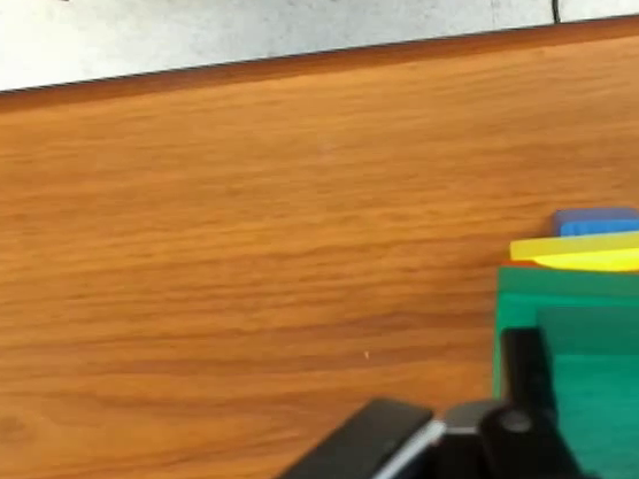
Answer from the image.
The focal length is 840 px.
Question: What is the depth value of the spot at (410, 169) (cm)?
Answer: Around 32 cm

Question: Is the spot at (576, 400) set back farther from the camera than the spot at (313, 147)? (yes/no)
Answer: No

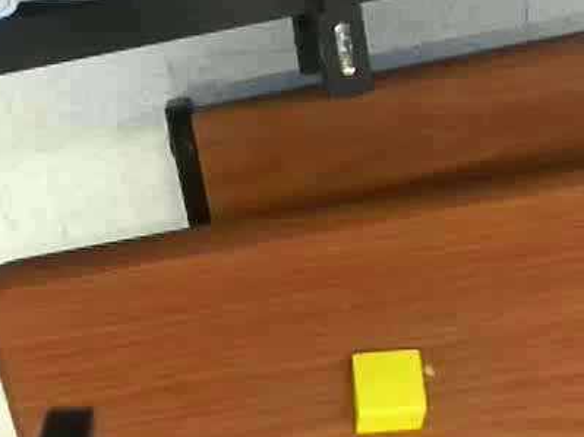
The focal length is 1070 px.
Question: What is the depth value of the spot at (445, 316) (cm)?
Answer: Around 49 cm

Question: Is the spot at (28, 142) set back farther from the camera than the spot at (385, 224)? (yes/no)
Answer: Yes

